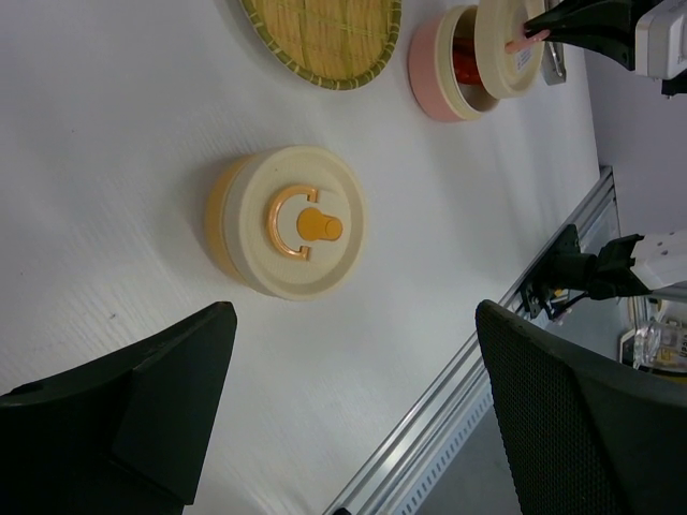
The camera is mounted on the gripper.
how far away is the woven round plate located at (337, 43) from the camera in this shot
37.4 centimetres
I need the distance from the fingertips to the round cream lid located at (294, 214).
16.4 centimetres
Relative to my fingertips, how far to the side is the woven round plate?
Left by 1.4 centimetres
